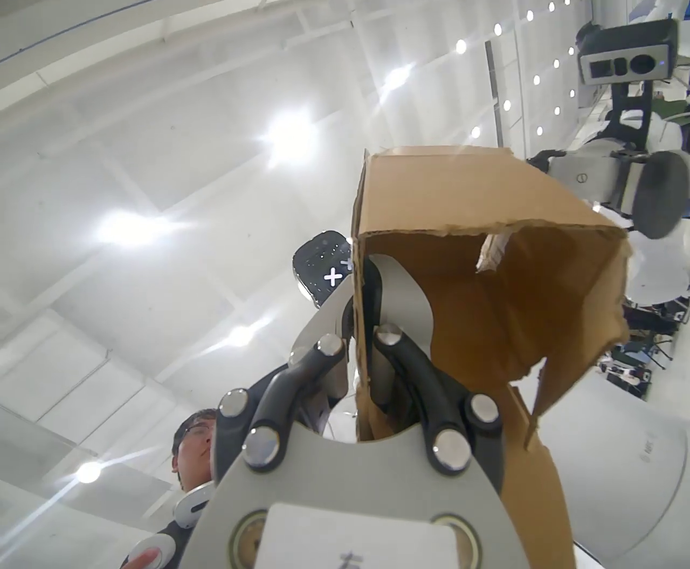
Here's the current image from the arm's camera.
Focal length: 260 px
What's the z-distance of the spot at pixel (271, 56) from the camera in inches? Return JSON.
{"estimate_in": 129.2}
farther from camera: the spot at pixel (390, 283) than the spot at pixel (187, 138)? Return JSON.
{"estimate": false}
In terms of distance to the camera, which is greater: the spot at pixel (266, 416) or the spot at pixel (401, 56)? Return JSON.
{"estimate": "spot at pixel (401, 56)"}
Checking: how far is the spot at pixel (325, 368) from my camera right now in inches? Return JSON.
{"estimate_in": 3.0}
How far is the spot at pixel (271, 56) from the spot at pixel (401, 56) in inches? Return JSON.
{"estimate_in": 79.6}
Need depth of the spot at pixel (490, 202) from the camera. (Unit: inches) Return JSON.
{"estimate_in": 3.3}
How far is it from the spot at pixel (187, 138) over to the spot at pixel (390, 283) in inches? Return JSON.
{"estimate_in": 166.6}
